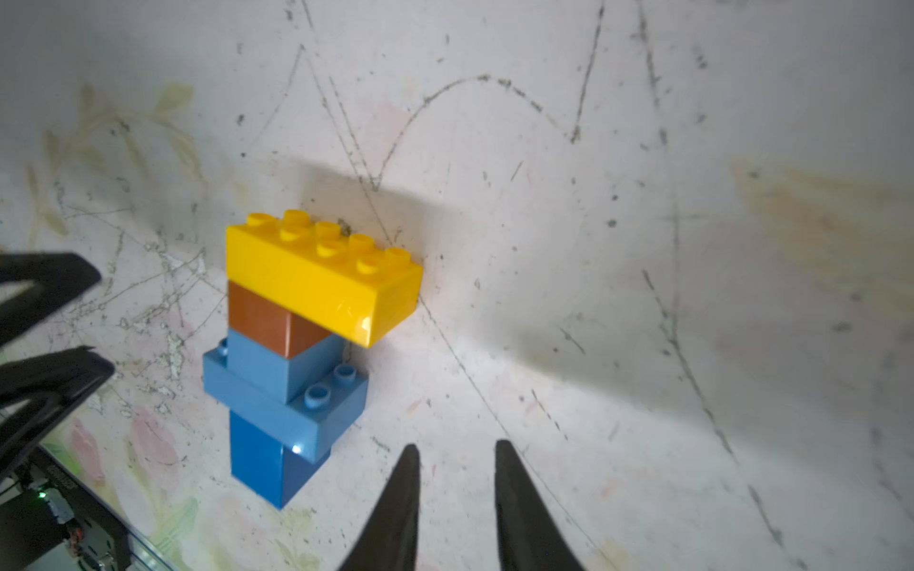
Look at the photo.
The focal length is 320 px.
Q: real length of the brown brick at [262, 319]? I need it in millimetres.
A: Around 35 mm.
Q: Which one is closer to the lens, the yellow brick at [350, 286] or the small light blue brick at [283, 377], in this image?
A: The yellow brick.
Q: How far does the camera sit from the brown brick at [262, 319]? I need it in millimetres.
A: Around 119 mm.
